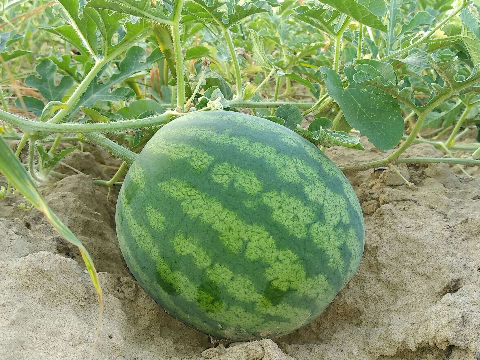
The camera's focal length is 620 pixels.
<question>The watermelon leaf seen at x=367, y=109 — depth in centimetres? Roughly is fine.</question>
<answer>66</answer>
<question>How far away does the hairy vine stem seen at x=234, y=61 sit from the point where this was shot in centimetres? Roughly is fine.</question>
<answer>70</answer>
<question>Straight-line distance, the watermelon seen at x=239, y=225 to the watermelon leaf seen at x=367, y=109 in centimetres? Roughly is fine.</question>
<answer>22</answer>
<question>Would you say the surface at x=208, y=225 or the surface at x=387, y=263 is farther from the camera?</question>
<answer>surface at x=387, y=263</answer>
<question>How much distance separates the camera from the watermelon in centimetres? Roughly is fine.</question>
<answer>52</answer>
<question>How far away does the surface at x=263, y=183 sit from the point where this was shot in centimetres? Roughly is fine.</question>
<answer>54</answer>
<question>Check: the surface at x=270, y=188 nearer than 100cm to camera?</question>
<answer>Yes</answer>
